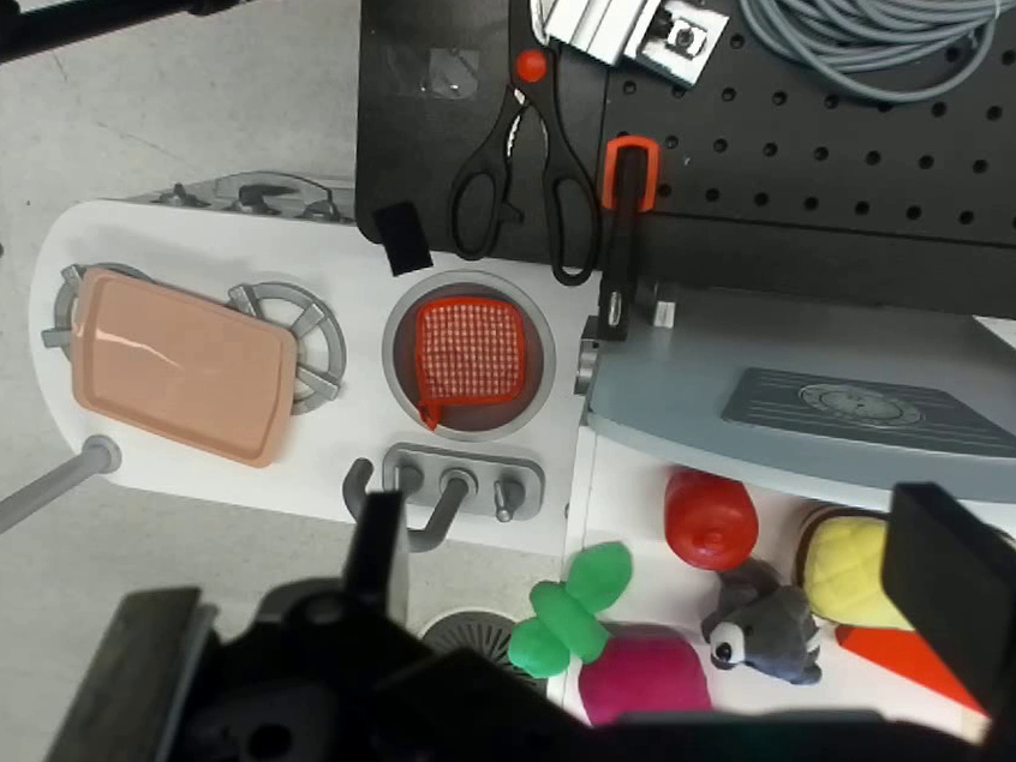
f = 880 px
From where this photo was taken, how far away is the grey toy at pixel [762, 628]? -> 14.8 in from the camera.
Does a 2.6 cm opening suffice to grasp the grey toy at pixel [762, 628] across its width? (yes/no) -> no
